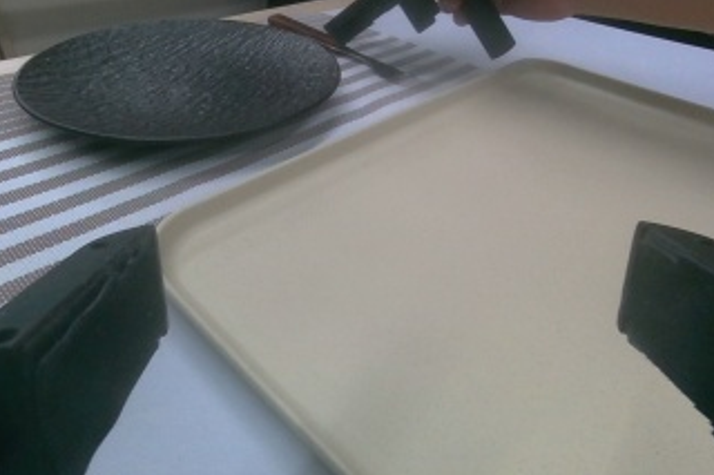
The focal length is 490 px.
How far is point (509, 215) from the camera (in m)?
0.256
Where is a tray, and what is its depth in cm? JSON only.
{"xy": [398, 277], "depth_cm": 21.4}
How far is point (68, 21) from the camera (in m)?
1.365
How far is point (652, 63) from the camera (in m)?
0.471
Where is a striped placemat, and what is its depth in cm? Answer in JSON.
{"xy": [1, 190], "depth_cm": 24.7}
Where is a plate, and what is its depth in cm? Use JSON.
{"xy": [175, 81], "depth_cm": 35.0}
